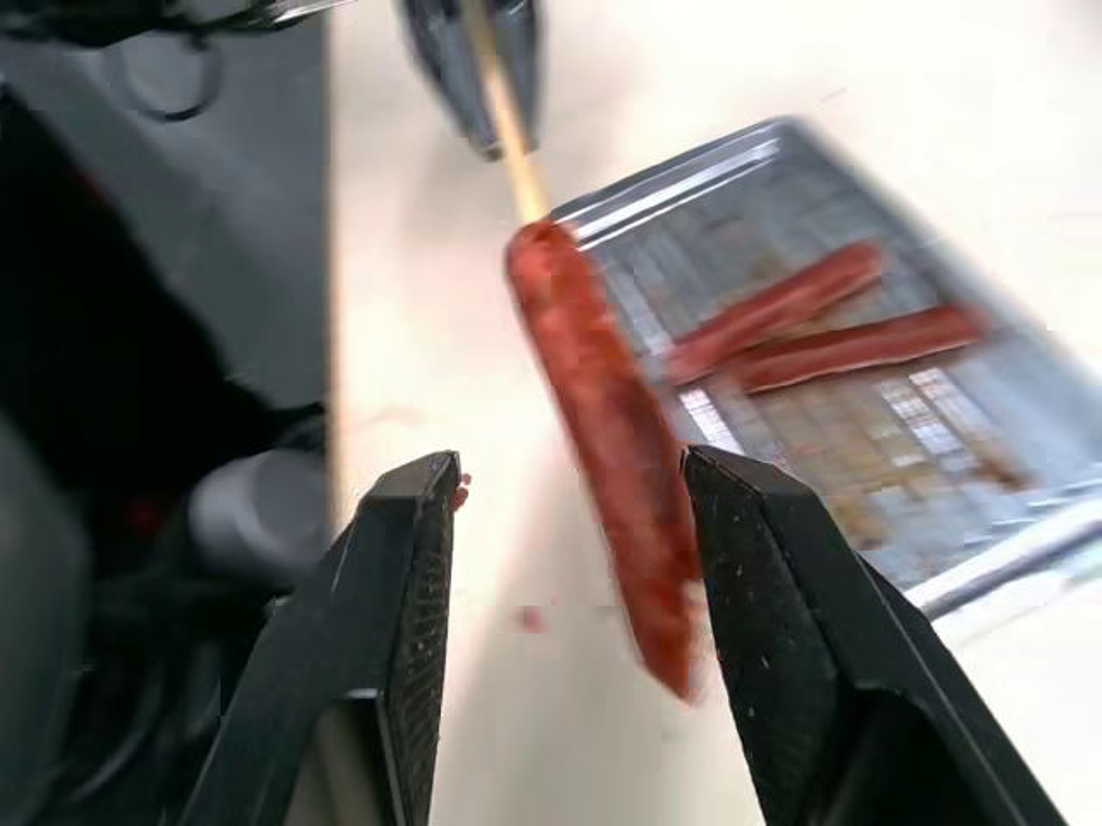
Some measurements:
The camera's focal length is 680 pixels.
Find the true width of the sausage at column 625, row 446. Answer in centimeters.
around 1.6 centimetres

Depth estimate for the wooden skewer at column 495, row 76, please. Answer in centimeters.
around 17.5 centimetres

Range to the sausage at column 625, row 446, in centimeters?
around 11.3 centimetres

